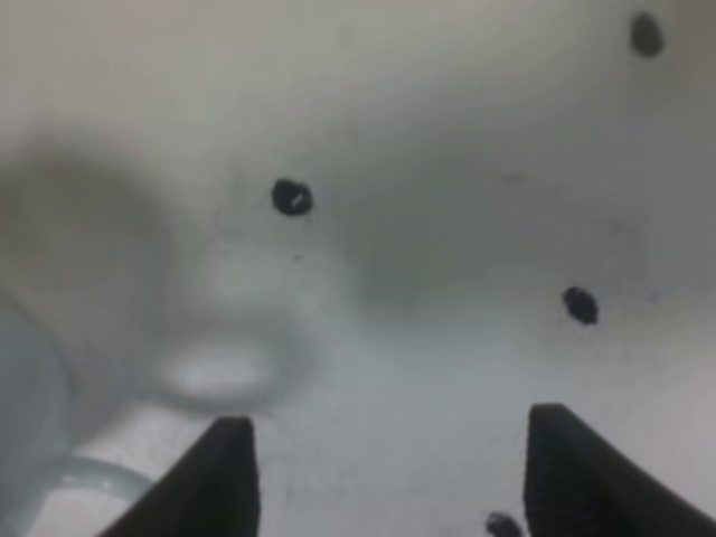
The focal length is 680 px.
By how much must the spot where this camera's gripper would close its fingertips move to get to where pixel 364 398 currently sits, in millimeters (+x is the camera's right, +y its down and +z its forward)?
(-2, 3, 55)

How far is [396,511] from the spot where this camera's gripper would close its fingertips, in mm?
69

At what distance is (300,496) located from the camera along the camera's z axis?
0.18 m

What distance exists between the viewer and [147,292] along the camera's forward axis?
0.17 metres

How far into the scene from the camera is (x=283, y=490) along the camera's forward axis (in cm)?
17.9

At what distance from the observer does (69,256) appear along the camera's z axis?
17.1 centimetres

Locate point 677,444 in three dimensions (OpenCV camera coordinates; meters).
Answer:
(0.081, 0.045, 0.177)

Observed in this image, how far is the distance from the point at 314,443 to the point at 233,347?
0.03 meters

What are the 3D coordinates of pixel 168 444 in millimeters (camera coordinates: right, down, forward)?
(-50, 45, 178)

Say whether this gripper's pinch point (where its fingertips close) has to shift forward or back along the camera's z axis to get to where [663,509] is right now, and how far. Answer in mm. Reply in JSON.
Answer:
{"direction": "back", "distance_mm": 38}

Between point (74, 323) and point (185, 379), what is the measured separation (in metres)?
0.03

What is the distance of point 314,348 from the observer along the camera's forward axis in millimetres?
174

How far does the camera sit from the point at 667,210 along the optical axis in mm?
168

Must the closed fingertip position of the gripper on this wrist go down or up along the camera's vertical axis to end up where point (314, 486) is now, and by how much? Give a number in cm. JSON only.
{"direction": "down", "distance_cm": 2.6}

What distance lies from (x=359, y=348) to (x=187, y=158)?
0.209 feet

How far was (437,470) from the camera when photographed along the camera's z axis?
0.18m

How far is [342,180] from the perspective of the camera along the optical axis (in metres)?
0.17

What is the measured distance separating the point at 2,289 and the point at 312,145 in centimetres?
8.6

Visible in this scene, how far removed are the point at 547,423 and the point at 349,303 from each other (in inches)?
2.91

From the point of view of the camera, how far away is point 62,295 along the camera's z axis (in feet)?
0.57

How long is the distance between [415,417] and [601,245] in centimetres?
6.4

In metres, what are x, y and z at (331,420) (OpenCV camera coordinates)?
(-0.008, 0.039, 0.176)
